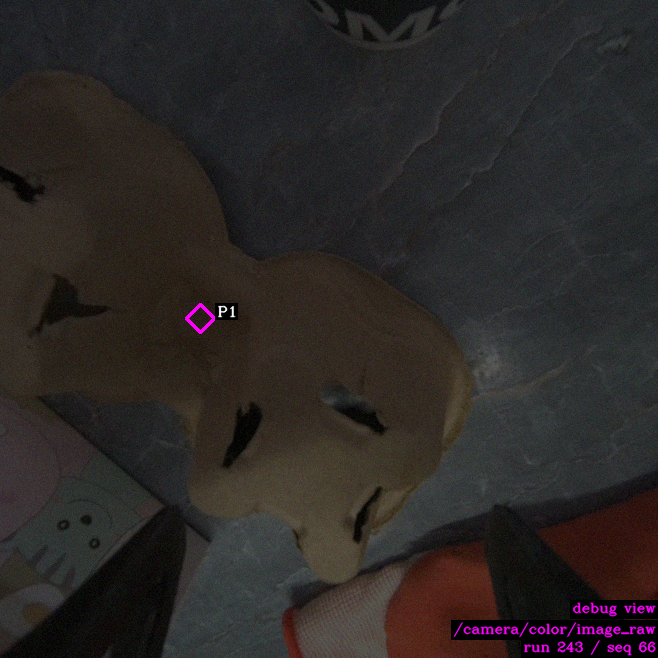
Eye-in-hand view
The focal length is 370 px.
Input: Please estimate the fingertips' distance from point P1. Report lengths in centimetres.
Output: Around 8.5 cm
